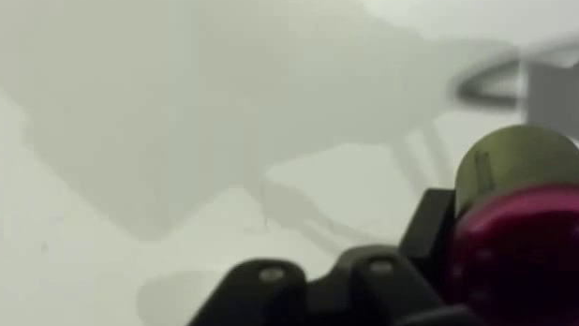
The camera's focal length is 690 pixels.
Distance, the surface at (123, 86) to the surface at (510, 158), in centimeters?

About 23 centimeters, straight-line.

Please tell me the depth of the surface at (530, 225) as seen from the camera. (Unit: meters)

0.13 meters from the camera.

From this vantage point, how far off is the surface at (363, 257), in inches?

Its depth is about 5 inches.

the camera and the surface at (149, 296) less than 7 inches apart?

No

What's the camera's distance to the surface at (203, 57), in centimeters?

Its depth is about 32 centimeters.

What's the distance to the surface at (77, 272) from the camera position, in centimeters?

It's roughly 39 centimeters from the lens.

